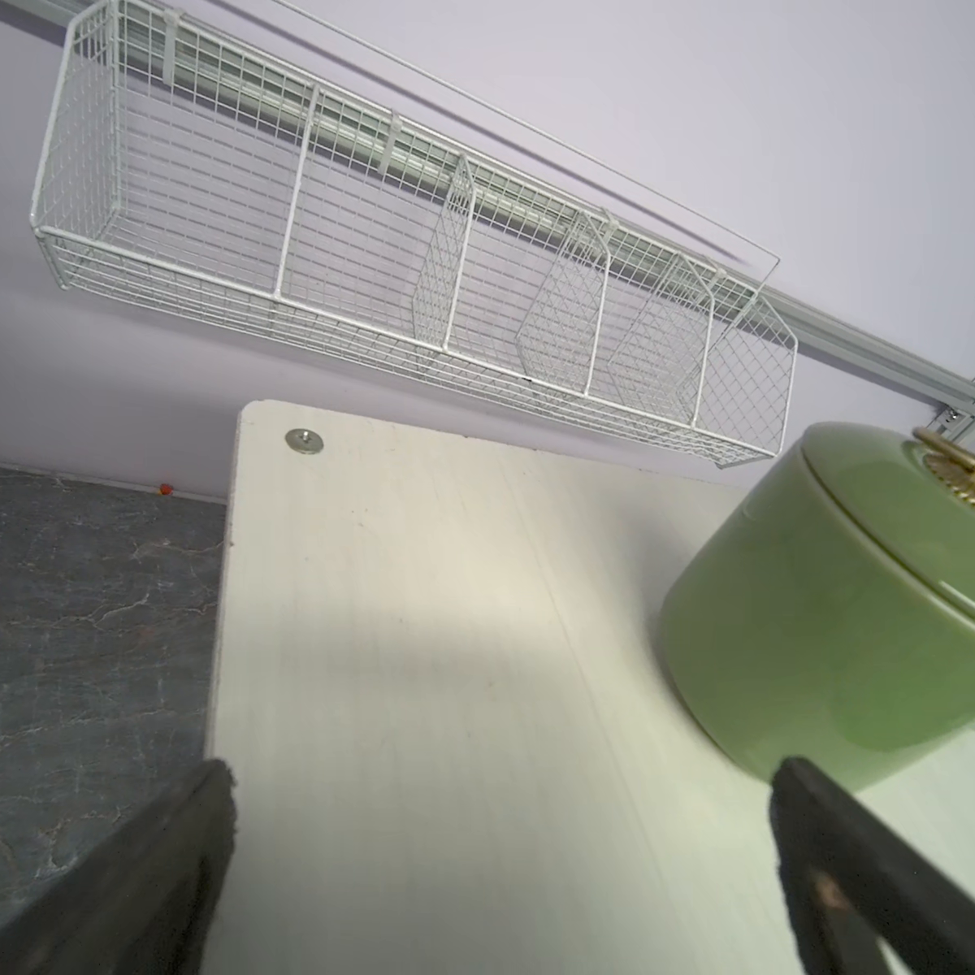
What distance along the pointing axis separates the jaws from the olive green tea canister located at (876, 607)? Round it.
For the fingertips to be even with the olive green tea canister located at (876, 607), the arm must advance 4 centimeters.
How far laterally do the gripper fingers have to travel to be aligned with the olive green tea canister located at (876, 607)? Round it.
Taken left-right from the claw, the olive green tea canister located at (876, 607) is located 9 centimeters right.
